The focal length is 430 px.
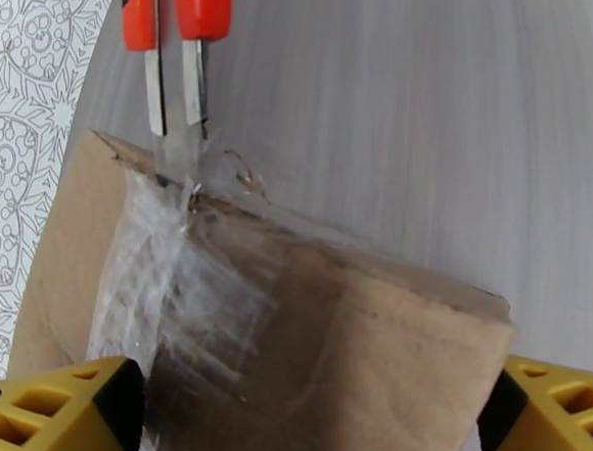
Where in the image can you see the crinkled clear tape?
[167, 292]

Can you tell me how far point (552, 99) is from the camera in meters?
0.201

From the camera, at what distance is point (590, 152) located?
18.7 cm

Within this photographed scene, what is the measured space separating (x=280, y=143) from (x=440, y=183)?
11.1 cm

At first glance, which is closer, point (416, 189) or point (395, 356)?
point (395, 356)

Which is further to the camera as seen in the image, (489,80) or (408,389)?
(489,80)

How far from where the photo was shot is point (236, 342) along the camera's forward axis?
3.46 inches

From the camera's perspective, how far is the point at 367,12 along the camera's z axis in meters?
0.268

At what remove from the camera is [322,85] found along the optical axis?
0.909 feet

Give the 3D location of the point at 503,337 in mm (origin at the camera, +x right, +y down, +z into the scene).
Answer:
(35, 20, 66)

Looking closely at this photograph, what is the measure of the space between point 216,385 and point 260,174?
213 mm

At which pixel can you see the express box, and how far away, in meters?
(330,352), 0.079 meters

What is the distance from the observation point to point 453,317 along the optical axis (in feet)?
0.227

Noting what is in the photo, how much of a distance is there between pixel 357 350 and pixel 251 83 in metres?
0.269

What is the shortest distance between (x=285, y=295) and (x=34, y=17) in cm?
51.4

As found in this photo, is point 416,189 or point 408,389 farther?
point 416,189

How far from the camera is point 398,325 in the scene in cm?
7.3

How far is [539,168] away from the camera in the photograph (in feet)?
0.660

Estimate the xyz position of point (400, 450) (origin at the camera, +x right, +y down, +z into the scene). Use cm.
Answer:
(1.9, 4.2, 7.0)
